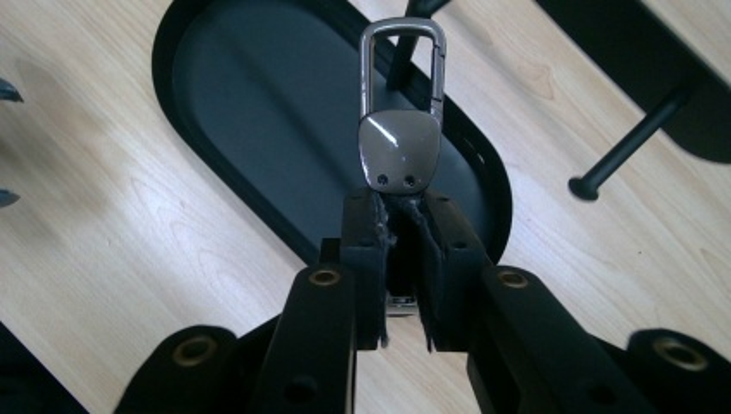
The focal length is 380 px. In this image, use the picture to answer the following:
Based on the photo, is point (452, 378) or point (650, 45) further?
point (452, 378)

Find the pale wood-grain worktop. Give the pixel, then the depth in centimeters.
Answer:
(104, 225), 28.1 centimeters

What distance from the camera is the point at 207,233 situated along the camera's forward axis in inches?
11.17

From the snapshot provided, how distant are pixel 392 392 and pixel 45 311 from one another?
0.265 m

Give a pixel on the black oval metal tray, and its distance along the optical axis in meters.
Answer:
(259,104), 0.288 meters

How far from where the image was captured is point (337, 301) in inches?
2.62

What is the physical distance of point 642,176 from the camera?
30.5 centimetres

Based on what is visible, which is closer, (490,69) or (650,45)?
(650,45)

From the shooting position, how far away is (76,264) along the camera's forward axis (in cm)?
27.8

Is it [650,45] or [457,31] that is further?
[457,31]

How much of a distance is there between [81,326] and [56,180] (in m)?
0.112

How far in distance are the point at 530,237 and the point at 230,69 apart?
0.269 m

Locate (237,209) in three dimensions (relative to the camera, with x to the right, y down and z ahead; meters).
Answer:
(-0.097, 0.002, 0.286)

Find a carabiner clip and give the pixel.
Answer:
(400, 130)

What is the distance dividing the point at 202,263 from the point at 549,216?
0.894 feet

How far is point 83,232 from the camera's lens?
0.280m

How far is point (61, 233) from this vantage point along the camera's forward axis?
27.9 centimetres

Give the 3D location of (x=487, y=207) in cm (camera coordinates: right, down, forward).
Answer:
(9.5, 0.1, 29.1)

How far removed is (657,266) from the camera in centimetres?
30.1

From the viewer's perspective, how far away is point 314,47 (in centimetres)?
29.1
